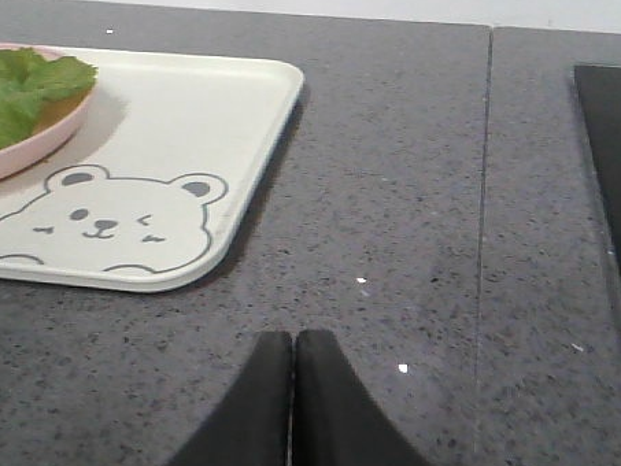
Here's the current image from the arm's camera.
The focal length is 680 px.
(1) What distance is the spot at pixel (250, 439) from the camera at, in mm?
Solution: 82
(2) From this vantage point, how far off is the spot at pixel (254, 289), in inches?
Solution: 12.3
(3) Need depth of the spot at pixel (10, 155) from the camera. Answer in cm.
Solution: 36.4
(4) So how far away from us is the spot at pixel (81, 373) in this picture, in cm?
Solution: 26.8
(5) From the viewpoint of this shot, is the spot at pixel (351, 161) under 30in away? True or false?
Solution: true
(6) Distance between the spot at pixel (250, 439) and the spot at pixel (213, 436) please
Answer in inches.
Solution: 0.2
